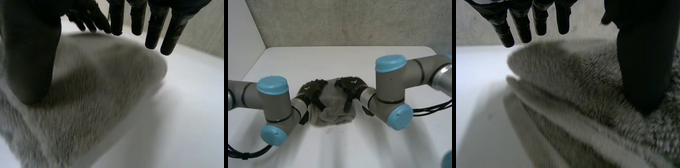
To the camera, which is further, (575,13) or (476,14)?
(575,13)

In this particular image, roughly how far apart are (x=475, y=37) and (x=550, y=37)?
1.006 feet

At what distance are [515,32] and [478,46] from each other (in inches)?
5.93

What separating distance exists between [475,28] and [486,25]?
41 mm

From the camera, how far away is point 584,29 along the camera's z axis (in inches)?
27.86

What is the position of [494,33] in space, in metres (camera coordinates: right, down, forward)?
(-0.299, -0.208, 0.551)

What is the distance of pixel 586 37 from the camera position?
0.731 metres

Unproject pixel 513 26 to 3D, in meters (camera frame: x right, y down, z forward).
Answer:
(-0.228, -0.244, 0.569)

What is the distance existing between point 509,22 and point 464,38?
179 millimetres

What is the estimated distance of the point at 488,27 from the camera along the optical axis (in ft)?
1.751

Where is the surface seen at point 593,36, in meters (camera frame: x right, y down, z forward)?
(0.138, -0.266, 0.745)

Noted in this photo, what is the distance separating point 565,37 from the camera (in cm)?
68.4

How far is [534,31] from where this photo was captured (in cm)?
61.0

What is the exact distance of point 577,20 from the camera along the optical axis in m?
0.673

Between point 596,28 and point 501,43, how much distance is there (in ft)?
1.564

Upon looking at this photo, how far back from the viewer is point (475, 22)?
1.676 feet

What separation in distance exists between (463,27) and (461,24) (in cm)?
1.3

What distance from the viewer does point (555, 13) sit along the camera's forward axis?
619 mm

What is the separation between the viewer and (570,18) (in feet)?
2.144
